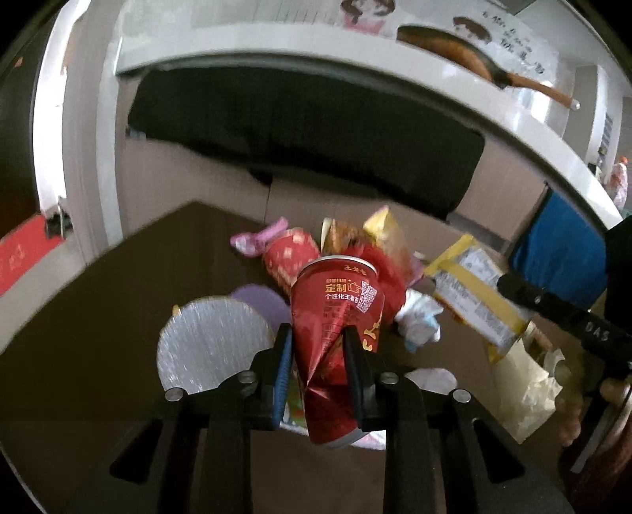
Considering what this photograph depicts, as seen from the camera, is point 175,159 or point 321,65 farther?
point 175,159

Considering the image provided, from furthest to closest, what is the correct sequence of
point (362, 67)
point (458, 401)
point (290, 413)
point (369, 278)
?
point (362, 67) > point (290, 413) > point (369, 278) > point (458, 401)

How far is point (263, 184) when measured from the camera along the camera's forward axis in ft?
1.265

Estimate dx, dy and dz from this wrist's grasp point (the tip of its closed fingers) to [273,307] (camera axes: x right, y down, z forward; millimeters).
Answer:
(-42, 5, 104)

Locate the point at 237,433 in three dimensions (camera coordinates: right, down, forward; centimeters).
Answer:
(-2.1, 4.5, 5.2)

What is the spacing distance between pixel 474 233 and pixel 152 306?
0.473 m

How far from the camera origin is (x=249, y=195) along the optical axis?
0.404m

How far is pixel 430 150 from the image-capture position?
27.9 cm

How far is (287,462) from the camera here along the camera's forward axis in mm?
143

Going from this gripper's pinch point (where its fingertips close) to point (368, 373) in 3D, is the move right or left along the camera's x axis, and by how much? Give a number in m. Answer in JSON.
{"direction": "right", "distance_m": 0.019}

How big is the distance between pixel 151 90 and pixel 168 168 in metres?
0.179

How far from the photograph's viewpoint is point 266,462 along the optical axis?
5.45 inches

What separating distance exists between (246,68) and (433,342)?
0.491m

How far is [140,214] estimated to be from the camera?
0.498 metres

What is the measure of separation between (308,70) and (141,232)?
0.354m

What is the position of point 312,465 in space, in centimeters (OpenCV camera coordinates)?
(-0.3, 15.7, 14.5)

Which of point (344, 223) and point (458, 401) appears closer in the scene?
point (458, 401)

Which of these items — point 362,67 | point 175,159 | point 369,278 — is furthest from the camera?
point 175,159

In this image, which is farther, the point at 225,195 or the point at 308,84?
the point at 225,195

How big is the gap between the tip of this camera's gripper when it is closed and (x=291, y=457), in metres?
0.117

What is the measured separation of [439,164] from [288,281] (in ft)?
0.842

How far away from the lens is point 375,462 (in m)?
0.154

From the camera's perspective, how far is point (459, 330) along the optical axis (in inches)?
12.92

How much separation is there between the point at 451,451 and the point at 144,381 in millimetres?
221

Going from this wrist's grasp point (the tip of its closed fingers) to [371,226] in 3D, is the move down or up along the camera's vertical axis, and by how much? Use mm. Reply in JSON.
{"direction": "up", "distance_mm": 87}

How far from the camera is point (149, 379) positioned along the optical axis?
0.518 feet

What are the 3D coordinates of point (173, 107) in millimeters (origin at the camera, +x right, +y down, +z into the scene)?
(-255, -283, 306)
